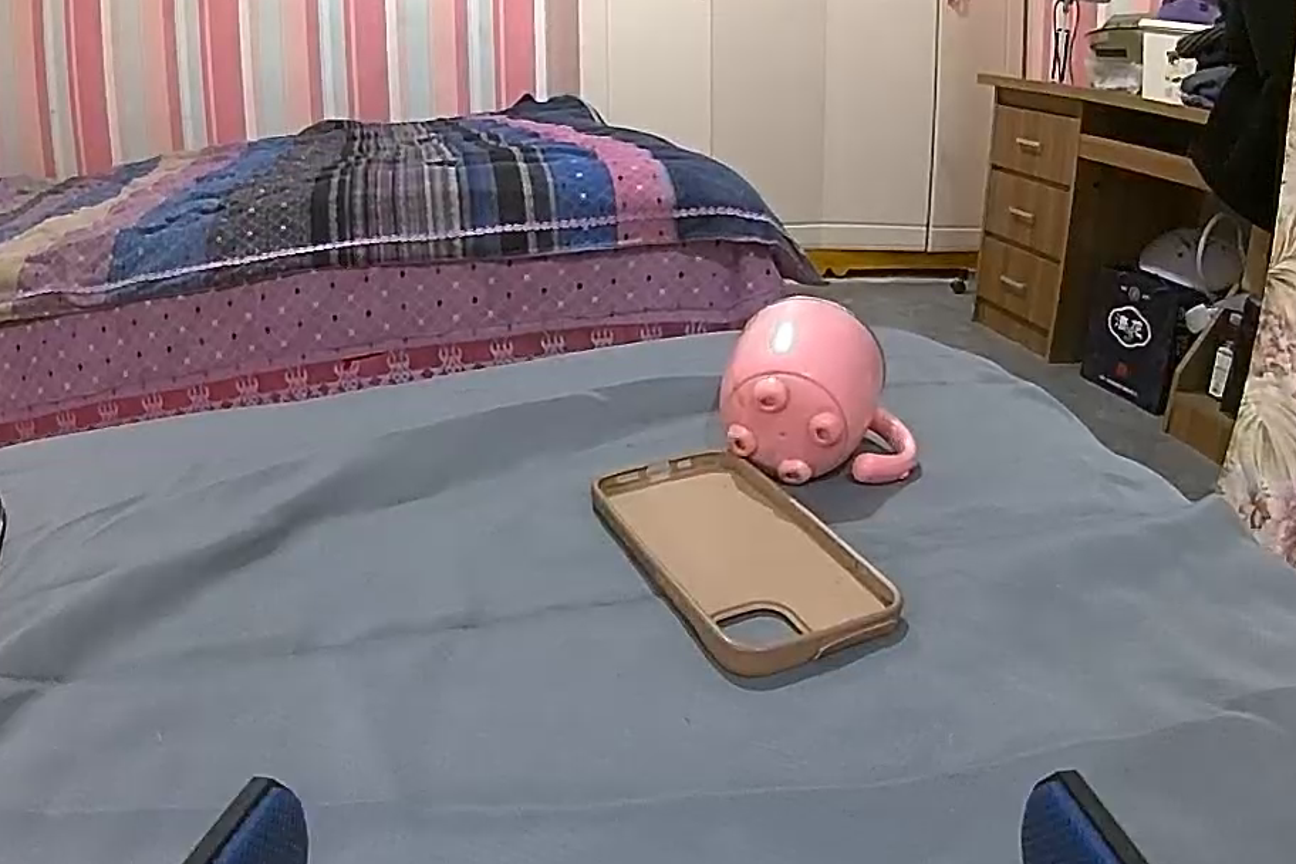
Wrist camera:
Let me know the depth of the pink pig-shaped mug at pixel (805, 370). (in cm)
38.4
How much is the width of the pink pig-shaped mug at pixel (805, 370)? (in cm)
7.8
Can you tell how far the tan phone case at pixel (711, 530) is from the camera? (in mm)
368
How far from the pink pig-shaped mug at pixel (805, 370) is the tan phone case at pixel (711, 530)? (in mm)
86
